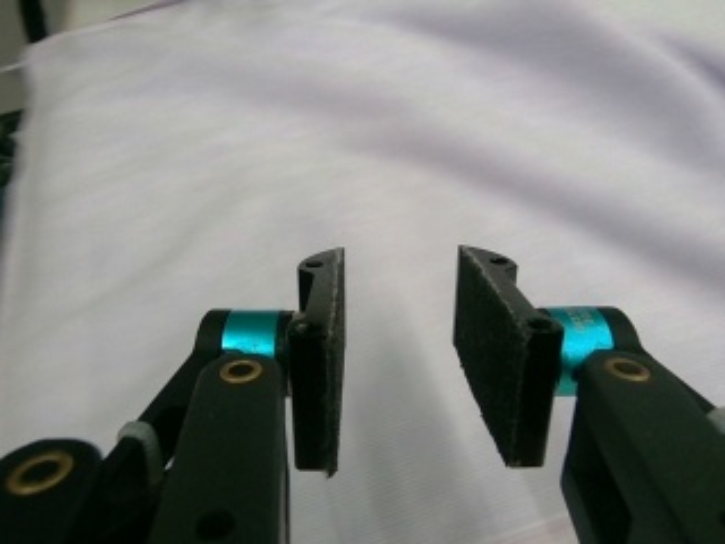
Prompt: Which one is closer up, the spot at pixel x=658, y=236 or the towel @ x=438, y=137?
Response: spot at pixel x=658, y=236

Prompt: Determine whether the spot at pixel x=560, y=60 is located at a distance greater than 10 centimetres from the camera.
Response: yes

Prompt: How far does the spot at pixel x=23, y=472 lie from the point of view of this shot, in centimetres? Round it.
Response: 5

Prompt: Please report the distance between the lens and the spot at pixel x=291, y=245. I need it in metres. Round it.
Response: 0.20

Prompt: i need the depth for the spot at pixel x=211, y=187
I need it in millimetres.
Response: 227

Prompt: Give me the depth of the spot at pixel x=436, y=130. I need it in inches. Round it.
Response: 9

